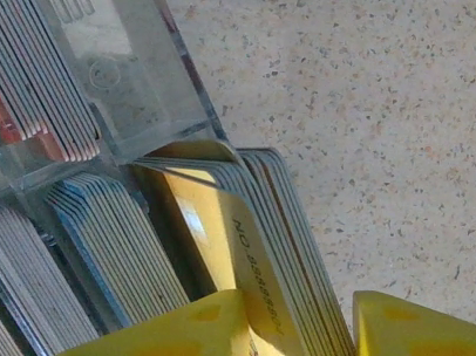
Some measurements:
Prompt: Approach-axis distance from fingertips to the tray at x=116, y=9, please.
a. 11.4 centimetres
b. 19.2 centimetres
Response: a

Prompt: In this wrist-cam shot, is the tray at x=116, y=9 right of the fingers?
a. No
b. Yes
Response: a

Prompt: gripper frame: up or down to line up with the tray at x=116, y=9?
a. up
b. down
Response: a

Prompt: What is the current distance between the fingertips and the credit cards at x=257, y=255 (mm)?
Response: 20 millimetres

